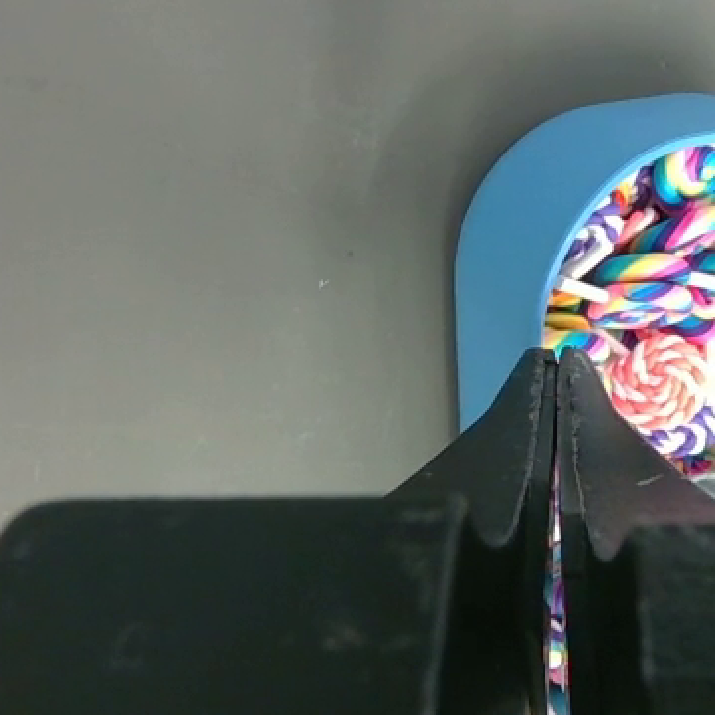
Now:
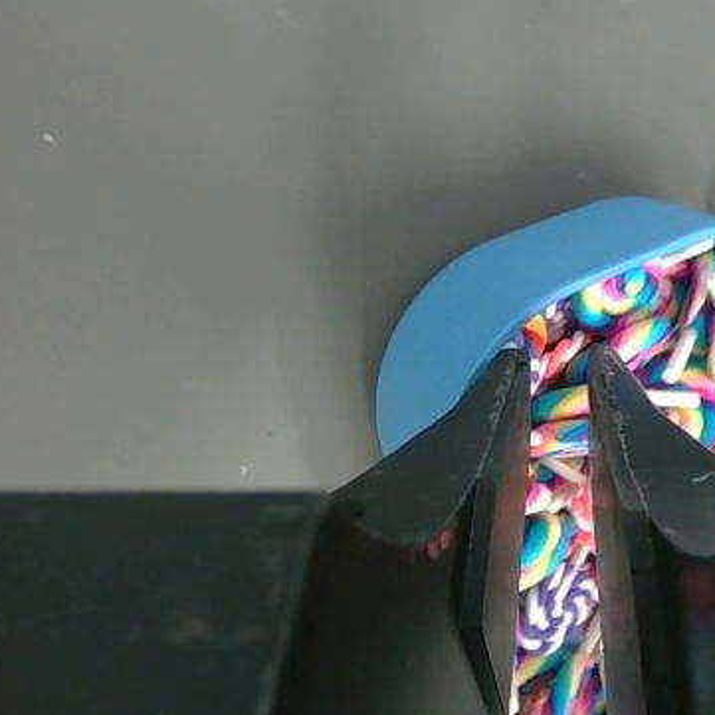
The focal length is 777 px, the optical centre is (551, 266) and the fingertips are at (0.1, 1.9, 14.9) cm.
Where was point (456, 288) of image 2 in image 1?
[545, 148]
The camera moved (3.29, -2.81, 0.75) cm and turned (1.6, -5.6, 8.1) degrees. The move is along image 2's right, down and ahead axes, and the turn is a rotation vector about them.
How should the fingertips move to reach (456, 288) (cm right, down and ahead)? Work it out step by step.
Same point in image 1: (545, 148)
Lens distortion: small
Without the rotation = (545, 148) rotated by (-1.6, 5.6, -8.1) degrees = (606, 166)
Disparity in x = 606 - 456 = 150 px
Pixels from centre = 606 - 551 = 55 px
Depth = (focal length * move right - pixels from centre * move ahead) / disparity = (777 * 3.29 - 55 * 0.75) / 150 = (2556.33 - 41.25) / 150 = 2515.08 / 150 = 16.8 cm
Right of the camera = (x - centre x) * depth / focal length = (456 - 551) * 16.8 / 777 = -2.1 cm
Down from the camera = (y - centre y) * depth / focal length = (288 - 266) * 16.8 / 777 = 0.5 cm
Offset = (right, down, depth) - fingertips = (-2.1, 0.5, 16.8) - (0.1, 1.9, 14.9) = (-2.2, -1.4, 1.9) cm
Between the fingers? no
